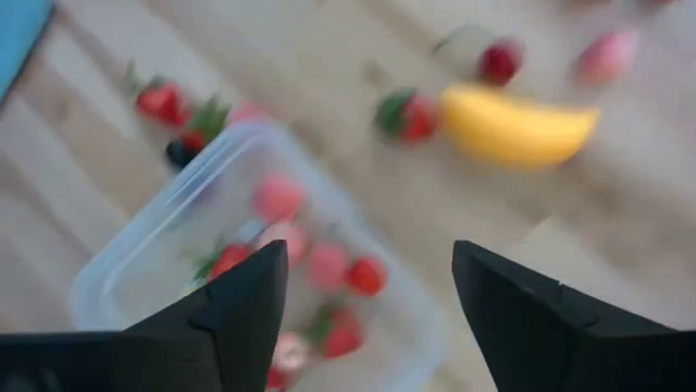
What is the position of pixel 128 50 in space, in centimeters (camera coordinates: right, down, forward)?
(-18.1, -12.1, 29.4)

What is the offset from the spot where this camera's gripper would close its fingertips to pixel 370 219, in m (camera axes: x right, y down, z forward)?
(0.007, -0.002, 0.143)

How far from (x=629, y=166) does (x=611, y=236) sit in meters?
0.05

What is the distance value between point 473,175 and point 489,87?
0.06m

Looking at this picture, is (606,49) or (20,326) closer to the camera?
(606,49)

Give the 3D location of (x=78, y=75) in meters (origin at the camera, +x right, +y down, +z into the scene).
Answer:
(-0.228, -0.102, 0.301)

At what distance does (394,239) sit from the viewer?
0.816 feet

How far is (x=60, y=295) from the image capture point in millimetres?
289

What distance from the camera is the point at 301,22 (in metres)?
0.27

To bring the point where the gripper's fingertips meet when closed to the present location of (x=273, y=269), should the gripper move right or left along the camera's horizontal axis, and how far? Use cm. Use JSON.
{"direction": "left", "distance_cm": 2.8}

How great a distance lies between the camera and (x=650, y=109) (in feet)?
0.75

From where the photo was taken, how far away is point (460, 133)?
0.745ft

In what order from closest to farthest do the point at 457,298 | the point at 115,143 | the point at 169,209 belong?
the point at 169,209
the point at 457,298
the point at 115,143

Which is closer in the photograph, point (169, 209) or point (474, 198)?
point (169, 209)

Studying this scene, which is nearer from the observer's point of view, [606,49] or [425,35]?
[606,49]

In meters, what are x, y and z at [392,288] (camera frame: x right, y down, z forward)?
(0.032, 0.064, 0.247)

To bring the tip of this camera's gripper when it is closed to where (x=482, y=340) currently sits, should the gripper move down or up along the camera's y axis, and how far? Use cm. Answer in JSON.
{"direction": "down", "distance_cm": 1.9}

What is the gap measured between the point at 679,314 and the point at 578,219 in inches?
3.17

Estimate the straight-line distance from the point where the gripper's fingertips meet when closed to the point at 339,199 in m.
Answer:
0.15

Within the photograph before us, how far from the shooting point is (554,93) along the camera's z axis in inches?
9.36

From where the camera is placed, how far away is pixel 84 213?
0.953 ft

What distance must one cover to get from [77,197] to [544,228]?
14.17 inches

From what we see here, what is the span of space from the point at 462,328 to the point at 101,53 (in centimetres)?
35.9

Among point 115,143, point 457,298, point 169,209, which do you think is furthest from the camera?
point 115,143

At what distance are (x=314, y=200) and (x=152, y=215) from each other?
0.10 meters

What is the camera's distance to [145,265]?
0.28m

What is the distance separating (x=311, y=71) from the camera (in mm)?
267
